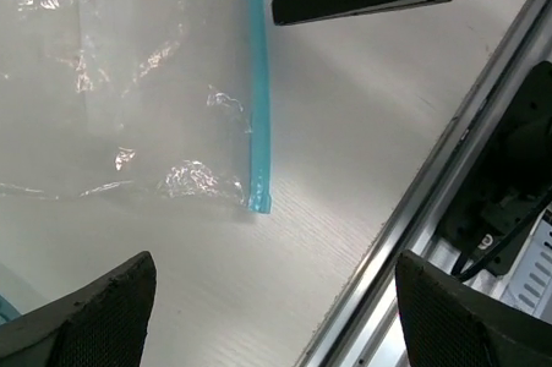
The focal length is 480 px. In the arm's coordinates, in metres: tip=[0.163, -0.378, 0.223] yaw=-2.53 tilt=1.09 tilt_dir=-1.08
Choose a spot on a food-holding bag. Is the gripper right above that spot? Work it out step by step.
Food-holding bag: at (67, 54)
Where the gripper would land: (212, 276)
Error right in the picture ~ -0.109 m
Error up in the picture ~ 0.161 m
Picture right, in the arm's axes = (cos(yaw), sin(yaw)) = (cos(-2.53), sin(-2.53)) = (-0.819, -0.574)
Picture up, in the arm's axes = (-sin(yaw), cos(yaw)) = (0.574, -0.819)
Move = error right * picture right + error up * picture up = -0.109 * (-0.819, -0.574) + 0.161 * (0.574, -0.819) = (0.182, -0.069) m
New position = tip + move = (0.163, -0.378) + (0.182, -0.069) = (0.345, -0.447) m
Length of the move = sqrt(0.182**2 + (-0.069)**2) = 0.195 m
Lined up (within 0.02 m)? 0.195 >= 0.02, so no
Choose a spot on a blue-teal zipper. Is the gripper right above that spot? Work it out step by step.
Blue-teal zipper: at (260, 201)
Where the gripper would land: (212, 276)
Error right in the picture ~ 0.035 m
Error up in the picture ~ 0.057 m
Picture right, in the arm's axes = (cos(yaw), sin(yaw)) = (cos(-2.53), sin(-2.53)) = (-0.819, -0.574)
Picture up, in the arm's axes = (-sin(yaw), cos(yaw)) = (0.574, -0.819)
Move = error right * picture right + error up * picture up = 0.035 * (-0.819, -0.574) + 0.057 * (0.574, -0.819) = (0.004, -0.067) m
New position = tip + move = (0.163, -0.378) + (0.004, -0.067) = (0.167, -0.445) m
Length of the move = sqrt(0.004**2 + (-0.067)**2) = 0.067 m
Lined up (within 0.02 m)? 0.067 >= 0.02, so no
